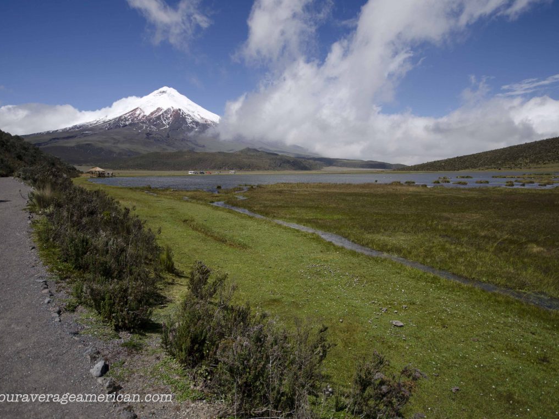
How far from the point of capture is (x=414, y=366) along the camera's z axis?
27.4 ft

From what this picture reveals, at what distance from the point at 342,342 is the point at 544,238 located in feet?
83.0

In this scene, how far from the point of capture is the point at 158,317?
867 centimetres

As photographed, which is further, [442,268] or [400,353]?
[442,268]

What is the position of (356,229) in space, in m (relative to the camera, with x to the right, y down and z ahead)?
(7.52, 1.97, 28.54)

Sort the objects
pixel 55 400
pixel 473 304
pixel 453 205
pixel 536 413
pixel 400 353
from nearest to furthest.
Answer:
pixel 55 400
pixel 536 413
pixel 400 353
pixel 473 304
pixel 453 205

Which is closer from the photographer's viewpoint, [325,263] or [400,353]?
[400,353]

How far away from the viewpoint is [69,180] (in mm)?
34996

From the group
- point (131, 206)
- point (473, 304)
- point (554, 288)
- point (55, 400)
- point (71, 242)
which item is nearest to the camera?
point (55, 400)

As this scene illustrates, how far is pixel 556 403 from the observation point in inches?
291

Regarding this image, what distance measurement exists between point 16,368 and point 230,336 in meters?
3.86

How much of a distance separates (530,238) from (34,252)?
33.1 m

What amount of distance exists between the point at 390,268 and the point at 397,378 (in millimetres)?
9855

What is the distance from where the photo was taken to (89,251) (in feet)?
34.0

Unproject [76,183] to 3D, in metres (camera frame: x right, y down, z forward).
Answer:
(-42.37, -5.43, 59.10)

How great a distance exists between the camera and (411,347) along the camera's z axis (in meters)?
9.26

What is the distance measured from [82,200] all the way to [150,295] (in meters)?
14.1

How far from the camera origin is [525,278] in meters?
16.3

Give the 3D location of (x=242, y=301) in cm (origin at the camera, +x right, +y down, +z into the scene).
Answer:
(-149, 371, 1153)

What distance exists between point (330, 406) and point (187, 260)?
12.1 m

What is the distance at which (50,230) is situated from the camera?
42.1 feet

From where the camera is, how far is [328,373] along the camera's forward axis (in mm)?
7753

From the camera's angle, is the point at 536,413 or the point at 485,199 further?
the point at 485,199
